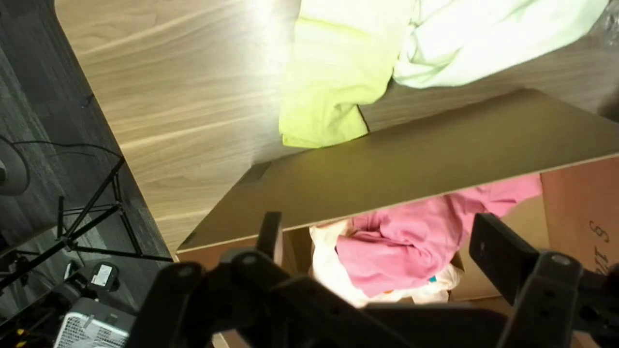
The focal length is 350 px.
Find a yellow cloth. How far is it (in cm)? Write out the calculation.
Position in the image: (349, 30)
Opposite edges: (289, 60), (388, 80)
Apparent size = √((388 − 289)² + (80 − 60)²) = 101 px
Physical size ≈ 15.5 cm
Depth = focal length × physical size ÷ apparent size = 350 × 15.5 ÷ 101 = 53.7 cm
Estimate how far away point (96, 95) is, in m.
0.650
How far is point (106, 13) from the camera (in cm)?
58.6
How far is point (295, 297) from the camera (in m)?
0.089
